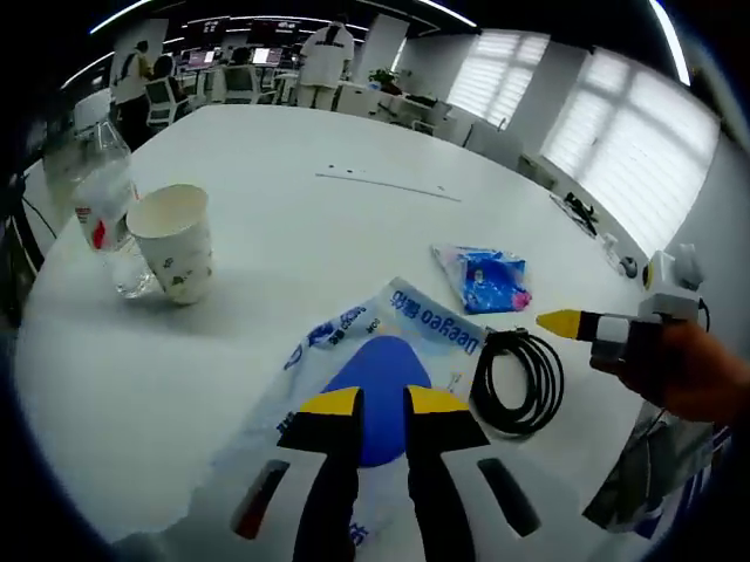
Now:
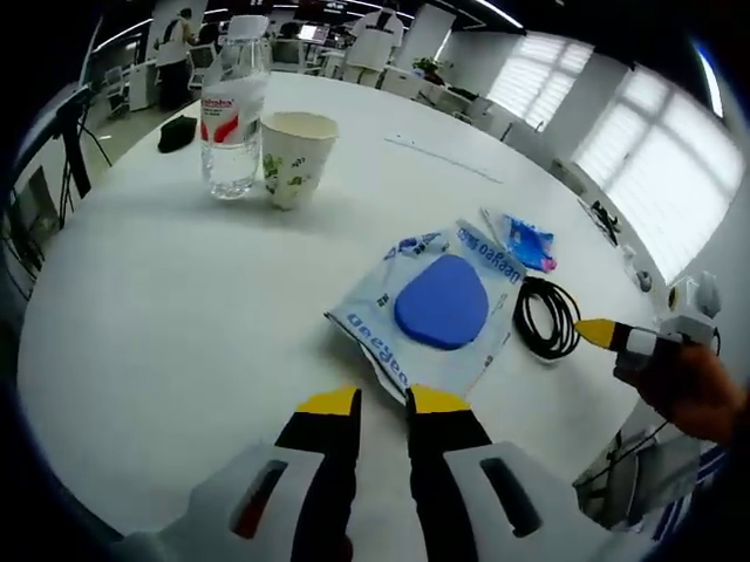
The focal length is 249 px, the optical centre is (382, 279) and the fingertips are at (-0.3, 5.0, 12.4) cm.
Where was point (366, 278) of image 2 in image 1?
[262, 399]
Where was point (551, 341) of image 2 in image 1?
[524, 408]
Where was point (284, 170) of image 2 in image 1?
[160, 271]
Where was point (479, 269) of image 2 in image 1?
[421, 346]
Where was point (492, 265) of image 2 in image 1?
[440, 334]
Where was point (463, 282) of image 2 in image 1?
[397, 374]
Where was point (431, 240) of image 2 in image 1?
[353, 320]
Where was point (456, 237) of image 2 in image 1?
[389, 306]
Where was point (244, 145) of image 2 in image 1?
[122, 246]
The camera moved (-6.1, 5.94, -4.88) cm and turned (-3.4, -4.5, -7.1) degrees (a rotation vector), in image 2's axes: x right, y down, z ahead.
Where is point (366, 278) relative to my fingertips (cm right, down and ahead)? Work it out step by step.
Match in image 1: (262, 399)
Lens distortion: too large to triangulate
Depth by eye ~ 19.0 cm
Right of the camera = (x - centre x) * depth / focal length = (366 - 382) * 19.0 / 249 = -1.2 cm
Down from the camera = (y - centre y) * depth / focal length = (278 - 279) * 19.0 / 249 = -0.1 cm
Offset = (right, down, depth) - fingertips = (-1.2, -0.1, 19.0) - (-0.3, 5.0, 12.4) = (-0.9, -5.1, 6.6) cm
Between the fingers? no
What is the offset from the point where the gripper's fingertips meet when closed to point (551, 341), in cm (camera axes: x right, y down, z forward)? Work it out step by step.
Match in image 1: (524, 408)
Lens distortion: too large to triangulate
Depth by eye ~ 23.3 cm
Right of the camera ~ 19.5 cm
Down from the camera ~ 7.2 cm
Offset = (right, down, depth) - fingertips = (19.5, 7.2, 23.3) - (-0.3, 5.0, 12.4) = (19.8, 2.2, 10.9) cm
Between the fingers? no
